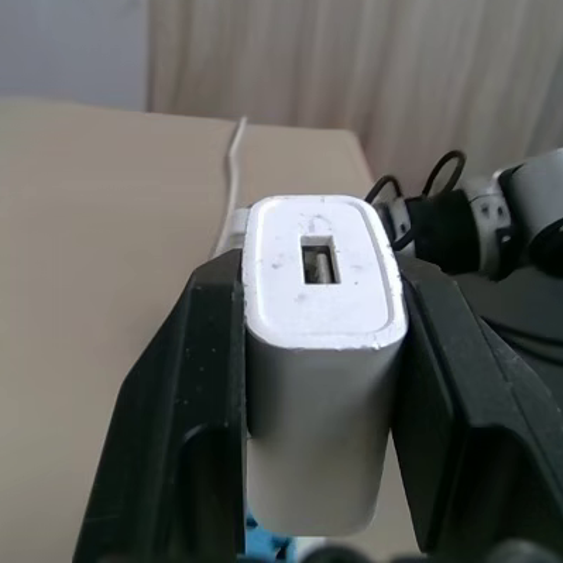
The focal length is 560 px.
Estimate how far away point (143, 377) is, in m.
0.066
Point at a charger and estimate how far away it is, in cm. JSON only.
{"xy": [322, 350], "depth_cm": 6.9}
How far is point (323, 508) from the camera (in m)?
0.089
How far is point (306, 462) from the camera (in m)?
0.082
